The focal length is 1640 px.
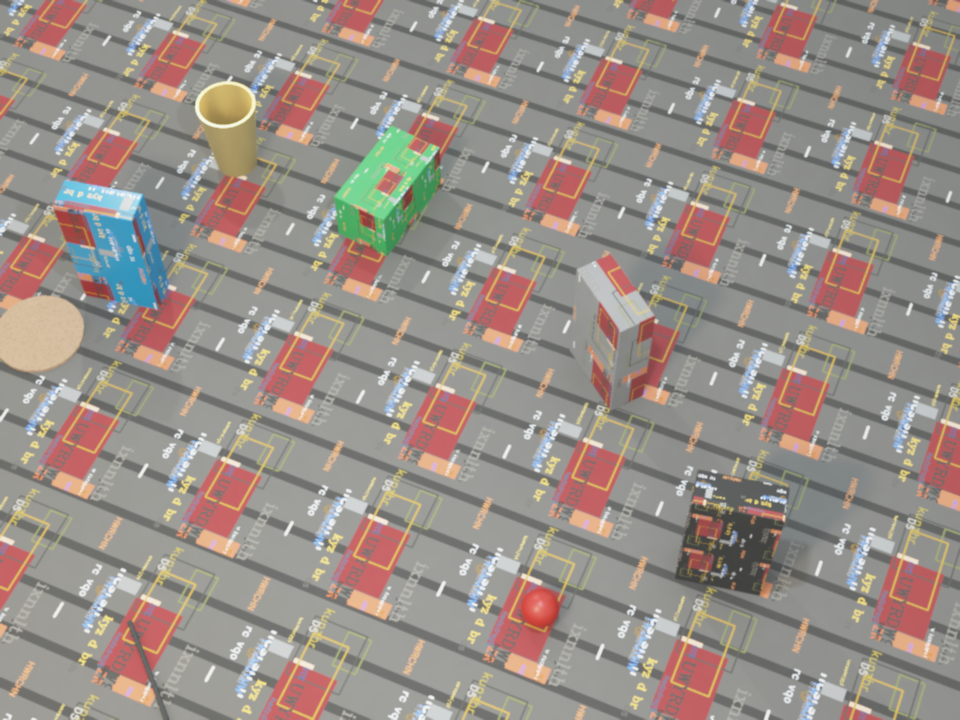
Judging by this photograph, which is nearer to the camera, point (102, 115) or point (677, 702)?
point (677, 702)

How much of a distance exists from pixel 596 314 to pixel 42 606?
65.6 cm

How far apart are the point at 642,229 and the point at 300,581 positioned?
23.52 inches

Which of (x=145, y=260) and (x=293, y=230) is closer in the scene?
(x=145, y=260)

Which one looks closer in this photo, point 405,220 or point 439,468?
point 439,468

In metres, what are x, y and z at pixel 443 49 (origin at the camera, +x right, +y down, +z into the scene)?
(-0.047, -0.401, 2.121)

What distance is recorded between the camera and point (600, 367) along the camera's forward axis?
1801mm

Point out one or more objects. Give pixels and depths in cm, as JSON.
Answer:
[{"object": "coaster", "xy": [40, 333], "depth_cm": 188.7}]

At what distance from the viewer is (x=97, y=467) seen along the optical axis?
1.798 m

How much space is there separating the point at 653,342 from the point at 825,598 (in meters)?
0.356

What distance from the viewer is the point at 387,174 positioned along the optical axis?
6.299 ft

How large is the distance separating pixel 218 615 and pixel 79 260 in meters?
0.445

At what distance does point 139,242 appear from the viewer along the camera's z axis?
1799 mm

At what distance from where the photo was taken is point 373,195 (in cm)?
190.4

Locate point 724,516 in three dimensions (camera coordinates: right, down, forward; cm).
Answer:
(23.6, 15.1, 158.4)

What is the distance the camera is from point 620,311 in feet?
5.603

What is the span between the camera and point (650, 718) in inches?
64.72

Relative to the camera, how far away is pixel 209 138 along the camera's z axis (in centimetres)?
195.2
